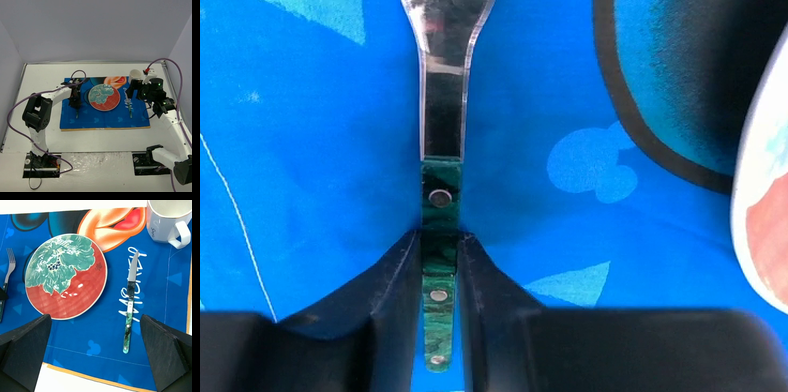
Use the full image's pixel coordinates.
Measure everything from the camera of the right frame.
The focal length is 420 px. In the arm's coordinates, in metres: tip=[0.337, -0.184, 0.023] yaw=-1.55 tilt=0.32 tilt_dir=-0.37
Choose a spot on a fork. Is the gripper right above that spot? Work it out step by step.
Fork: at (442, 111)
Where the gripper would land: (440, 240)
Gap right in the image ≈ 0.001 m
Gap up in the image ≈ 0.053 m
Image right, in the arm's axes = (cos(yaw), sin(yaw)) = (cos(-1.55), sin(-1.55)) = (0.021, -1.000)
Image up, in the arm's axes = (-sin(yaw), cos(yaw)) = (1.000, 0.021)
Move = gap right × image right + gap up × image up = 0.001 × (0.021, -1.000) + 0.053 × (1.000, 0.021) = (0.053, 0.000) m
New position = tip + move = (0.337, -0.184) + (0.053, 0.000) = (0.390, -0.184) m
Length of the move = √(0.053² + 0.000²) = 0.053 m
Lined up (within 0.02 m)? 0.053 ≥ 0.02, so no
